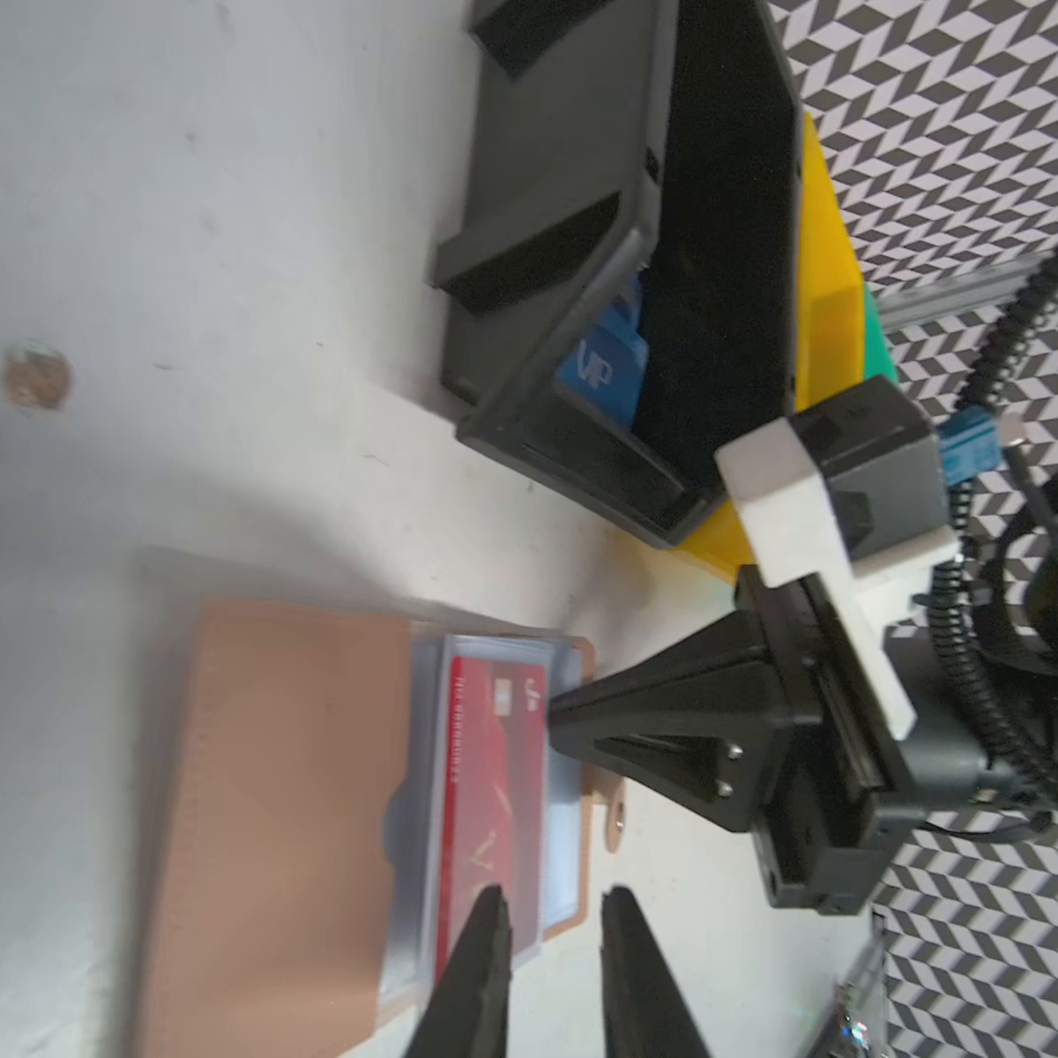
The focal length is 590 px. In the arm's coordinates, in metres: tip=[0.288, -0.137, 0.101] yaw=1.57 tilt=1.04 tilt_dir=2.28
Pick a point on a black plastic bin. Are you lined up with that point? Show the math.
Black plastic bin: at (636, 122)
Going straight down, the gripper lands at: (272, 814)
Offset right in the picture ≈ 0.042 m
Offset up in the picture ≈ 0.158 m
Picture right, in the arm's axes = (cos(yaw), sin(yaw)) = (cos(1.57), sin(1.57)) = (0.001, 1.000)
Picture up, in the arm's axes = (-sin(yaw), cos(yaw)) = (-1.000, 0.001)
Move = offset right * picture right + offset up * picture up = 0.042 * (0.001, 1.000) + 0.158 * (-1.000, 0.001) = (-0.158, 0.042) m
Goal = tip + move = (0.288, -0.137) + (-0.158, 0.042) = (0.130, -0.095) m
Distance to move = sqrt((-0.158)^2 + 0.042^2) = 0.163 m
Lined up (within 0.02 m)? 0.163 >= 0.02, so no
